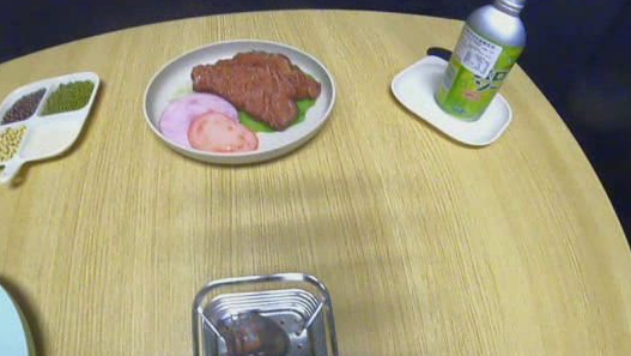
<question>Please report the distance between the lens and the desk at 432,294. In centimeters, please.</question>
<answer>30.6 centimeters</answer>
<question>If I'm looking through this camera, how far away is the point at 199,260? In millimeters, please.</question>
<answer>314 millimeters</answer>
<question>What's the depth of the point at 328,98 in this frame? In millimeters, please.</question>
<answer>421 millimeters</answer>
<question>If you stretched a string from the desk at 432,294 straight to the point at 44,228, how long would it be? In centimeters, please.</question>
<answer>37.8 centimeters</answer>
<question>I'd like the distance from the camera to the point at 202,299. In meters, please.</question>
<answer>0.291 meters</answer>
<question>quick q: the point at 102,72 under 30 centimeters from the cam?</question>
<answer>No</answer>
